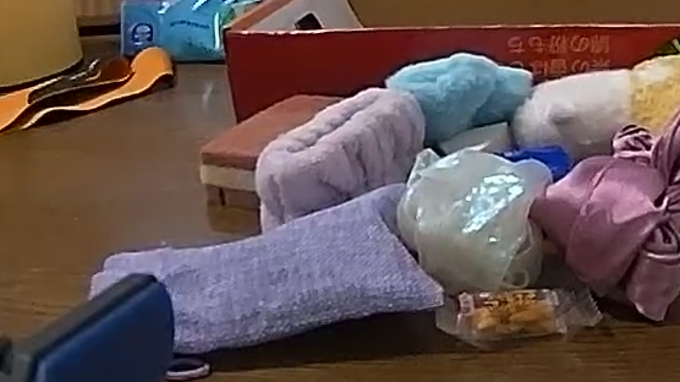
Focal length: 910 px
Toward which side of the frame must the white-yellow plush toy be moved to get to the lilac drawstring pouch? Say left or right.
Left
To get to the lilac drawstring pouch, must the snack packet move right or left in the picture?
Left
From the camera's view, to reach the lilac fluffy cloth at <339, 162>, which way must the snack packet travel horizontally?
Left
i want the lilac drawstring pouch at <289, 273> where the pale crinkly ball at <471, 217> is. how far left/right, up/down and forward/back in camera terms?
Right: 6.8 centimeters, up: 2.0 centimeters, forward: 1.3 centimeters
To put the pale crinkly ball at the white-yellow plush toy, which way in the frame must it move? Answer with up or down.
Up
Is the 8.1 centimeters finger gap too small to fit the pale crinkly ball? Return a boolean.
False
